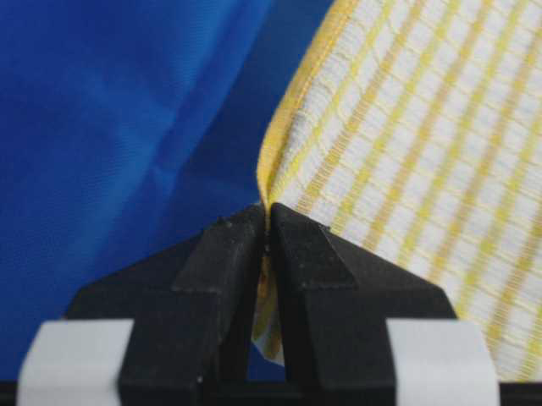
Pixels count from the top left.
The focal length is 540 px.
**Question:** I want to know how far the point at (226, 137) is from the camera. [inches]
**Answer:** 8.3

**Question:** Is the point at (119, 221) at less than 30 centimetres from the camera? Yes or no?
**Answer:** yes

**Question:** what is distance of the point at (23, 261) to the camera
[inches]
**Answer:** 7.6

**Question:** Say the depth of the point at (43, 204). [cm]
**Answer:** 20.1

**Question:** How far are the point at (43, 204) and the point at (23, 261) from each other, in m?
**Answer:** 0.023

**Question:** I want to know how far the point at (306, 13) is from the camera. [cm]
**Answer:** 22.7

